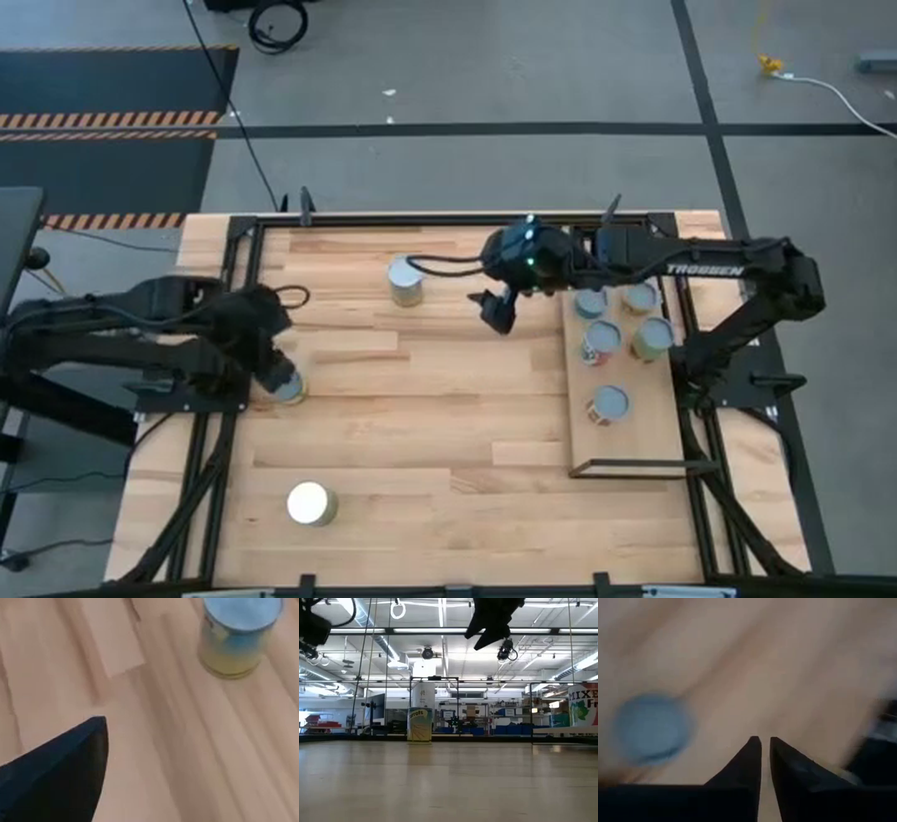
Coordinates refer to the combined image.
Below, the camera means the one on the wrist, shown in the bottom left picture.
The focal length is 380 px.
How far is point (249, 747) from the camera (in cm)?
35.9
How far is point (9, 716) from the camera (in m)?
0.363
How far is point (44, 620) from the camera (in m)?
0.411
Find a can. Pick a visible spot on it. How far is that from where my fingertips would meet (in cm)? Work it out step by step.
Where the fingertips would meet: pixel (233, 730), depth ≈ 10.9 cm
Can: pixel (241, 619), depth ≈ 30.9 cm
Ahead = object depth - fingertip depth = 30.9 - 10.9 = 20.0 cm
Right of the fingertips ≈ 2.5 cm
Down from the fingertips ≈ -5.6 cm
Straight-line distance = √(ahead² + right² + down²) = √(20.0² + 2.5² + (-5.6)²) = 20.9 cm
